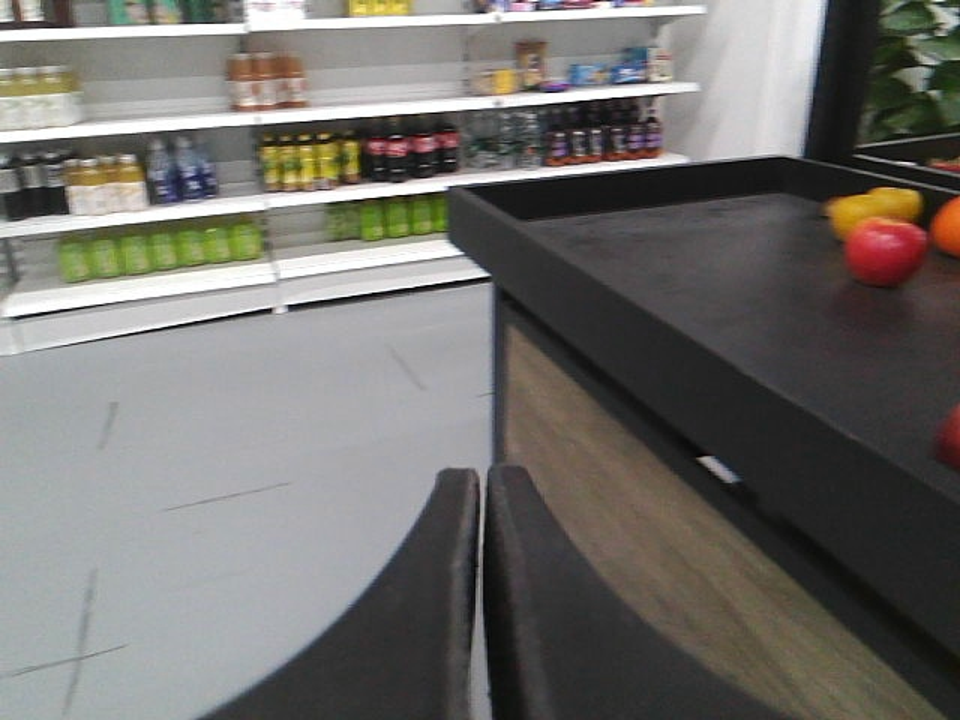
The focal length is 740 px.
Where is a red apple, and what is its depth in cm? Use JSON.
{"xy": [885, 248], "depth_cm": 94.9}
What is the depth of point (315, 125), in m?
2.992
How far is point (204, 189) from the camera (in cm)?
276.3
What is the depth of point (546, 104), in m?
3.139
